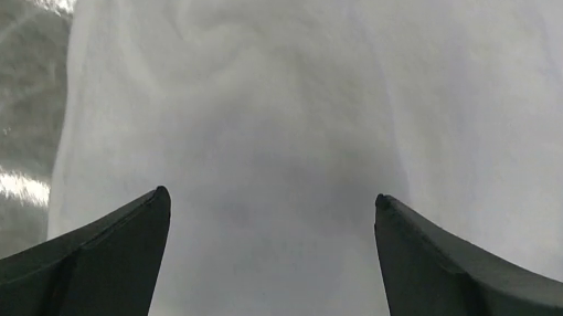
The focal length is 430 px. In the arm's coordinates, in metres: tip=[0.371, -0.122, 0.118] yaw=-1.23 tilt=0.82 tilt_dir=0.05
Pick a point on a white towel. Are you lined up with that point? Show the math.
White towel: pixel (293, 52)
Where the gripper would land, going straight down: (225, 164)
Offset right in the image ≈ 0.039 m
Offset up in the image ≈ 0.064 m
Image right, in the arm's axes = (cos(yaw), sin(yaw)) = (cos(-1.23), sin(-1.23)) = (0.334, -0.942)
Image up, in the arm's axes = (-sin(yaw), cos(yaw)) = (0.942, 0.334)
Move = offset right × image right + offset up × image up = 0.039 × (0.334, -0.942) + 0.064 × (0.942, 0.334) = (0.073, -0.015) m
Goal = tip + move = (0.371, -0.122) + (0.073, -0.015) = (0.444, -0.137) m
Distance to move = √(0.073² + (-0.015)²) = 0.075 m
Lined up (within 0.02 m)? 0.075 ≥ 0.02, so no
